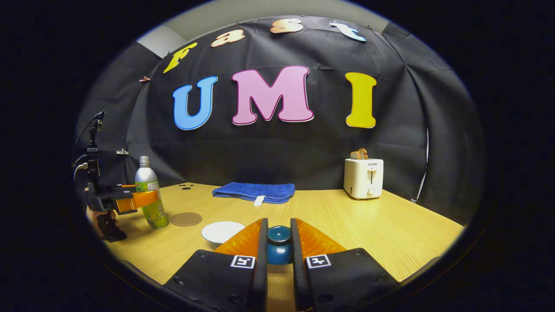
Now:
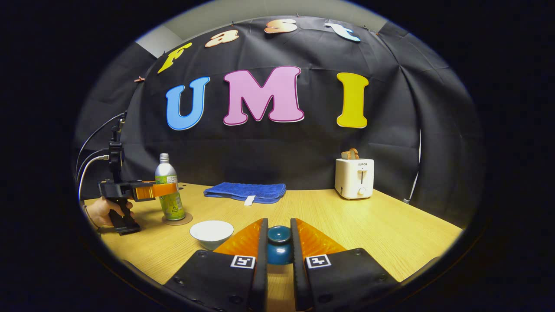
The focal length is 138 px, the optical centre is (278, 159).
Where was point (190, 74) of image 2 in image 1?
[196, 73]
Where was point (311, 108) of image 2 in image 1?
[321, 108]
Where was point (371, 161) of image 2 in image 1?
[380, 161]
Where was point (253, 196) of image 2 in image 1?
[262, 197]
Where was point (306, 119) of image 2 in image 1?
[316, 119]
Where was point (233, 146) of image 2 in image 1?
[243, 146]
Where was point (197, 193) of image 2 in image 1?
[205, 193]
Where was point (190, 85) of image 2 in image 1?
[198, 84]
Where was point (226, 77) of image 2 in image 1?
[234, 76]
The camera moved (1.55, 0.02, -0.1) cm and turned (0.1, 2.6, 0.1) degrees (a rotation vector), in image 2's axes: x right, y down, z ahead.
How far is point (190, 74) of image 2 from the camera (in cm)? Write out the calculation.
Match in image 1: (196, 73)
Lens distortion: too large to triangulate
Estimated depth ≈ 57.8 cm
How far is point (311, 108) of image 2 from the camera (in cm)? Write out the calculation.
Match in image 1: (321, 108)
Lens distortion: too large to triangulate
Estimated depth ≈ 56.6 cm
